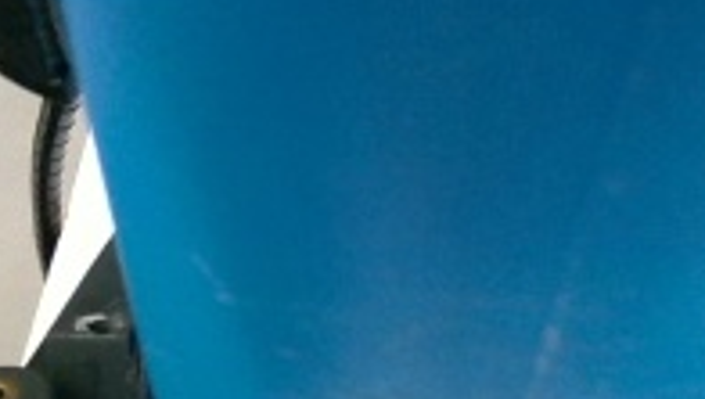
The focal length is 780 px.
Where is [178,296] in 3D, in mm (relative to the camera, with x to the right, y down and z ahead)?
(-12, 7, 53)

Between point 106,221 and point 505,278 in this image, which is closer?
point 505,278

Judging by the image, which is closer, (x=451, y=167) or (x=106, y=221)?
(x=451, y=167)

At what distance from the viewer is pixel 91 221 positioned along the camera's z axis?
28.6cm

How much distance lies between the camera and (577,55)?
0.038m

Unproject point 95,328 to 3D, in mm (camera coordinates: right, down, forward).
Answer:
(-28, 14, 83)

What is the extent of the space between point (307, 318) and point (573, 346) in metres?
0.017

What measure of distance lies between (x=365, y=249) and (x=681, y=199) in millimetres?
18

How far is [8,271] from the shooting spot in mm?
1160

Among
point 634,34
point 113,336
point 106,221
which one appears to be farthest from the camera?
point 106,221

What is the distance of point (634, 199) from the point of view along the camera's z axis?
0.044 metres

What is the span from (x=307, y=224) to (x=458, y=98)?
0.039 feet

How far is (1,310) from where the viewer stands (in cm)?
110.2

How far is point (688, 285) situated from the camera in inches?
1.94

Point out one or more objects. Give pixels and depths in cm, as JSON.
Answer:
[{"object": "blue wall", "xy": [451, 145], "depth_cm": 4.2}]

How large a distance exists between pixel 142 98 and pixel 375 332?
0.021 meters

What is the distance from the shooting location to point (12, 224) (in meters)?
1.233

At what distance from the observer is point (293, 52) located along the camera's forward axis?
3.9 cm
